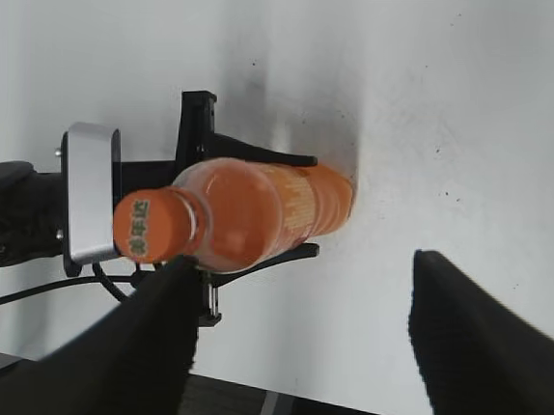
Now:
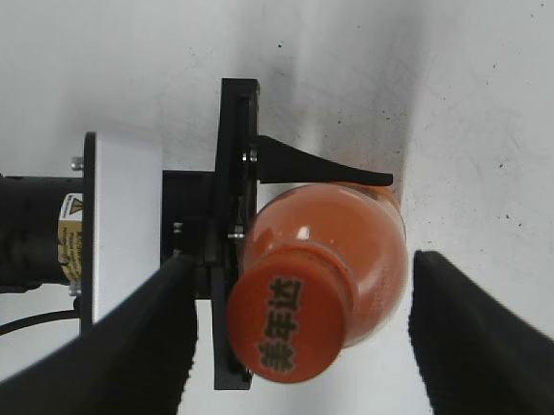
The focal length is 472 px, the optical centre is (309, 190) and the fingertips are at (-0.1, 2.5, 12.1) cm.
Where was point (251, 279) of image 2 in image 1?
[125, 203]
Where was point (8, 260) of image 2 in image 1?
[38, 231]
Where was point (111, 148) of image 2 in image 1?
[78, 139]
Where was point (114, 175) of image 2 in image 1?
[80, 157]
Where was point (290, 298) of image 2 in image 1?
[142, 211]
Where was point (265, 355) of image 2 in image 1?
[132, 246]
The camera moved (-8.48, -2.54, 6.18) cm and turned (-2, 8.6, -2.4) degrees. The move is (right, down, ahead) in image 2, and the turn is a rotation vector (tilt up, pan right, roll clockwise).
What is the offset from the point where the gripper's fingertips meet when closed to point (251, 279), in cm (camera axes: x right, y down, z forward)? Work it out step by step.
Match in image 1: (125, 203)
Lens distortion: small
Corrected for the turn = (125, 203) rotated by (2, -8.6, 2.4) degrees = (38, 177)
Disparity in x = 38 − 251 = -213 px
Pixels from centre = 38 − 309 = -271 px
Depth = (focal length × move right − pixels from centre × move ahead) / disparity = (472 × (-8.48) − (-271) × 6.18) / (-213) = (-4002.56 − (-1674.78)) / (-213) = -2327.78 / (-213) = 10.9 cm
Right of the camera = (x − centre x) × depth / focal length = (251 − 309) × 10.9 / 472 = -1.3 cm
Down from the camera = (y − centre y) × depth / focal length = (279 − 190) × 10.9 / 472 = 2.1 cm
From the fingertips = (right, down, depth) − fingertips = (-1.3, 2.1, 10.9) − (-0.1, 2.5, 12.1) = (-1.2, -0.4, -1.2) cm
Would the fingertips close on that exact spot? yes
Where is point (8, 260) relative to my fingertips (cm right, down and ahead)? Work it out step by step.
Match in image 1: (38, 231)
Lens distortion: small
Corrected for the turn = (38, 231) rotated by (2, -8.6, 2.4) degrees = (-67, 204)
Disparity in x = -67 − 8 = -75 px
Pixels from centre = -67 − 309 = -376 px
Depth = (focal length × move right − pixels from centre × move ahead) / disparity = (472 × (-8.48) − (-376) × 6.18) / (-75) = (-4002.56 − (-2323.68)) / (-75) = -1678.88 / (-75) = 22.4 cm
Right of the camera ≈ -14.1 cm
Down from the camera ≈ 3.2 cm
From the fingertips = (right, down, depth) − fingertips = (-14.1, 3.2, 22.4) − (-0.1, 2.5, 12.1) = (-14.0, 0.7, 10.3) cm
Would the fingertips close on that exact spot? no
